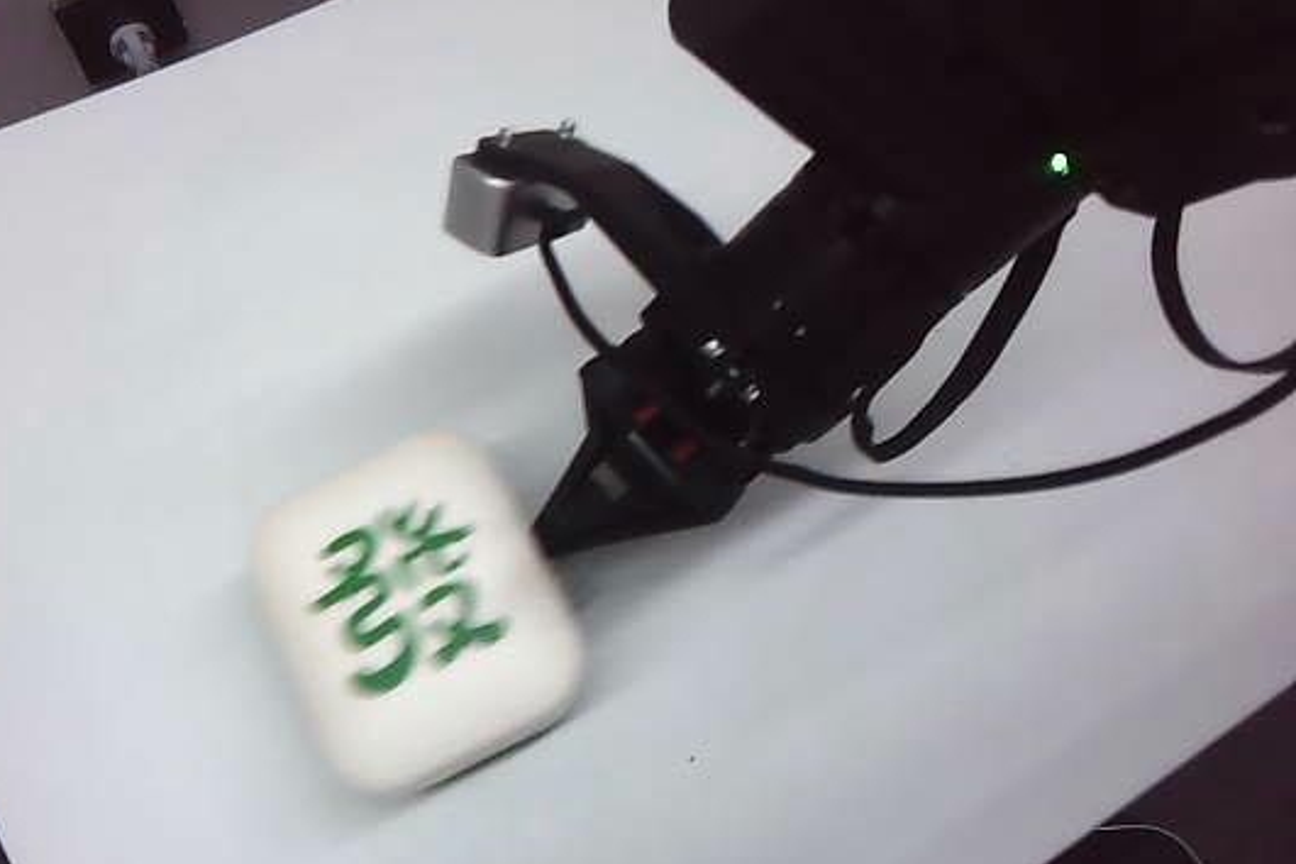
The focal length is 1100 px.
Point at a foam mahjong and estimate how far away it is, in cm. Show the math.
Pixel: (421, 606)
Opposite edges: (342, 471), (486, 759)
Span in pixels = sqrt((486 - 342)^2 + (759 - 471)^2) = 322 px
Actual span ≈ 10.3 cm
Distance = focal length * actual span / span in pixels = 1100 * 10.3 / 322 = 35.2 cm
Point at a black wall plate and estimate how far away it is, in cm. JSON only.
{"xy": [120, 20], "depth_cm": 84.2}
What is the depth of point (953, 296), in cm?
28.5
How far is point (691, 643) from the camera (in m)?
0.39
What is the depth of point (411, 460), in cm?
35.5
